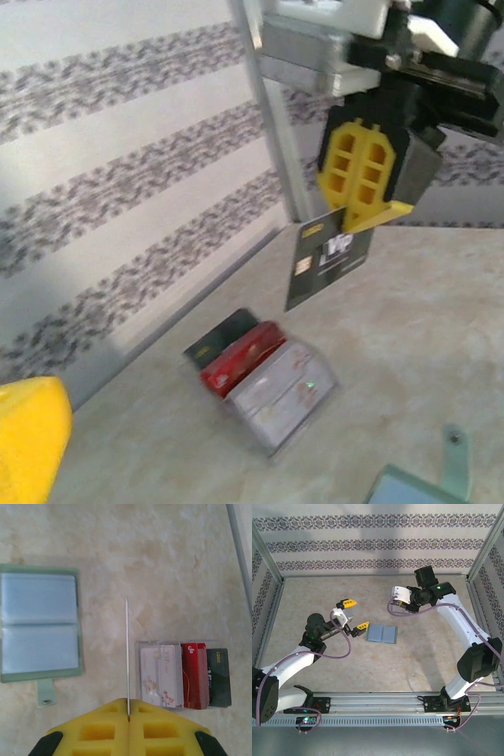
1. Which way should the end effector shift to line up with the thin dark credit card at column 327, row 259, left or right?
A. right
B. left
A.
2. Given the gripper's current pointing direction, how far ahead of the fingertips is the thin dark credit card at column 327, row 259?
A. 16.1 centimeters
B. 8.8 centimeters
A.
